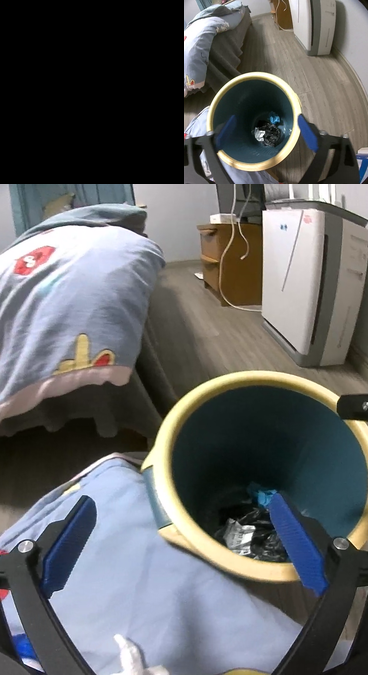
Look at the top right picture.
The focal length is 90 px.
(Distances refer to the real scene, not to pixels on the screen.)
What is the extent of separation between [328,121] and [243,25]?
1.136 meters

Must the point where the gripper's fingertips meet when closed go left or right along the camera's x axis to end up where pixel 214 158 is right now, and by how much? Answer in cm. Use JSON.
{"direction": "left", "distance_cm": 2.8}

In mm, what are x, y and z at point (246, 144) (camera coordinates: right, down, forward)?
(-113, 214, 289)

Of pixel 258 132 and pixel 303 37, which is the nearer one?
pixel 258 132

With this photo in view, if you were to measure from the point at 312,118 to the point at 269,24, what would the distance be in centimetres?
157.2

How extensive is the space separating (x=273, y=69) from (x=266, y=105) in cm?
31.3

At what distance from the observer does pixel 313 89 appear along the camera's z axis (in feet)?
1.584

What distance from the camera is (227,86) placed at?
0.240 m

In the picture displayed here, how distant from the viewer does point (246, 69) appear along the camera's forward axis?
2.142ft

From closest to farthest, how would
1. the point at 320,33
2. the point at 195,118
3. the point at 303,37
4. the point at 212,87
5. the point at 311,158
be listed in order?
the point at 195,118
the point at 311,158
the point at 212,87
the point at 320,33
the point at 303,37

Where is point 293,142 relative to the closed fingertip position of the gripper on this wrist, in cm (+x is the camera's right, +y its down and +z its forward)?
(4.9, 5.6, 1.4)

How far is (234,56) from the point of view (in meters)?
0.441

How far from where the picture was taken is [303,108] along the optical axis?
1.439 feet

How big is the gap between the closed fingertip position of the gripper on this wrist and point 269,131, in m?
0.256

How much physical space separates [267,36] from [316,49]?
0.632 m

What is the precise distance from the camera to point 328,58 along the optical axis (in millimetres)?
589

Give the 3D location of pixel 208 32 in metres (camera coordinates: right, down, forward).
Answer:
(-0.216, -0.202, 0.168)

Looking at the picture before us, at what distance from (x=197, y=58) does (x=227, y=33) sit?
1.100ft

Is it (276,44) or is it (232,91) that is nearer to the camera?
(232,91)

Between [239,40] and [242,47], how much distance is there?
31.7cm

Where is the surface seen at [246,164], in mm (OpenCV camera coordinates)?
(-58, 156, 132)

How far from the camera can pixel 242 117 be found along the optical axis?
0.349m

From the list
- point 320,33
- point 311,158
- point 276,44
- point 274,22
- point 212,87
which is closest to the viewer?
point 311,158

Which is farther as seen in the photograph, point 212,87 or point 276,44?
point 276,44

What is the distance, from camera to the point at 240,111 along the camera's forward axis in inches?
13.04

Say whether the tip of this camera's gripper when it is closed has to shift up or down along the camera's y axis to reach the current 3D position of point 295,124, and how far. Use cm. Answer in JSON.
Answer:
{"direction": "down", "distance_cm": 2.6}

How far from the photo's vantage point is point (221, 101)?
0.234 meters
